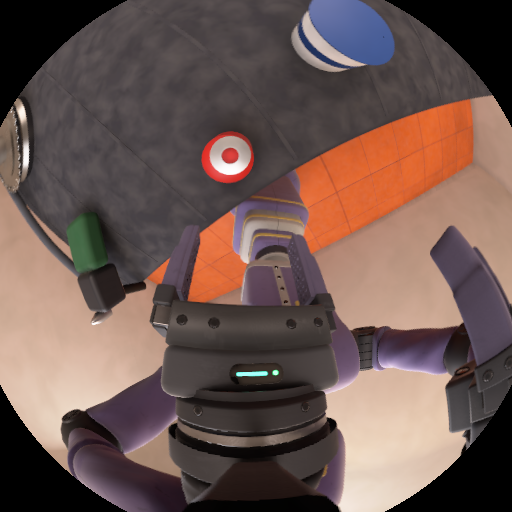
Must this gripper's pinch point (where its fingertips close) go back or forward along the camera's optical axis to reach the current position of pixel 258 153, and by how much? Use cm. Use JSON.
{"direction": "forward", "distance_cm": 10.7}

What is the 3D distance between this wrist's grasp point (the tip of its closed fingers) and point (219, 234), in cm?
117.6

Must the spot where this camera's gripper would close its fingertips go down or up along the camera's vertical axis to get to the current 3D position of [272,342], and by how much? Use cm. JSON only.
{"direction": "down", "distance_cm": 4.7}

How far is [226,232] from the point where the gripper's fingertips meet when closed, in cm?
115.7

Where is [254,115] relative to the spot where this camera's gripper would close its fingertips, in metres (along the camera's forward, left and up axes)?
(0.061, -0.006, 0.188)

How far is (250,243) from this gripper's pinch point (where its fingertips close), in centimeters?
45.1

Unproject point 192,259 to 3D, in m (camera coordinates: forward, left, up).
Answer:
(0.103, 0.040, -0.002)

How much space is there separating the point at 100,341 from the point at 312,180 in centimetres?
205.0

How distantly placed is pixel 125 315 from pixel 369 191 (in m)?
2.32

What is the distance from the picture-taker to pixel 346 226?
1258 millimetres

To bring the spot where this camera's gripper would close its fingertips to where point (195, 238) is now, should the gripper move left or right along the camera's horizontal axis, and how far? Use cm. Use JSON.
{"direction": "left", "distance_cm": 3.2}

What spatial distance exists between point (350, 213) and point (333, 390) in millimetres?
1255

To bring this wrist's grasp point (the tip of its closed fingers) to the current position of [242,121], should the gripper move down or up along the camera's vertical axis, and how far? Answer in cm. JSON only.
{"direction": "up", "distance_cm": 18.1}

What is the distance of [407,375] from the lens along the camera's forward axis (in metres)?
0.53

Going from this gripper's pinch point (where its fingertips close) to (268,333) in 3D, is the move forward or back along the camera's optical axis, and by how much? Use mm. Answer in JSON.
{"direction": "back", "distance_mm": 66}

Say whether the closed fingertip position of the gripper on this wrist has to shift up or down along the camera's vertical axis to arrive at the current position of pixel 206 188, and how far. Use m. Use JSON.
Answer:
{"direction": "up", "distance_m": 0.103}

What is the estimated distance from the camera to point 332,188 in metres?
1.02

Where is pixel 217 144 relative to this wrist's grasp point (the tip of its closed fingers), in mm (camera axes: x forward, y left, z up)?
(47, 39, 122)

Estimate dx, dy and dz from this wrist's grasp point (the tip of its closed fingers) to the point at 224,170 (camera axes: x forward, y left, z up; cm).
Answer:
(7.2, 3.3, 9.6)

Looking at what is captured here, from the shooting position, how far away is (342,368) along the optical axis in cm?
20.9
